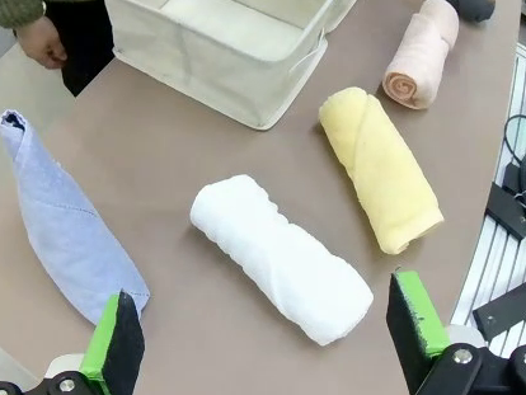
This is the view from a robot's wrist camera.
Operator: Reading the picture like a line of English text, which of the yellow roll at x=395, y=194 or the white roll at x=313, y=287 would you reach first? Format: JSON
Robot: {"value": "the white roll"}
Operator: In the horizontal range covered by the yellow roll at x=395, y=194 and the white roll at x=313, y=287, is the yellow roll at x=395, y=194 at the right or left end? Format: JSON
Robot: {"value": "right"}
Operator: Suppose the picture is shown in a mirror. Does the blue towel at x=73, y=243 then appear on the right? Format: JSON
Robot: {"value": "yes"}
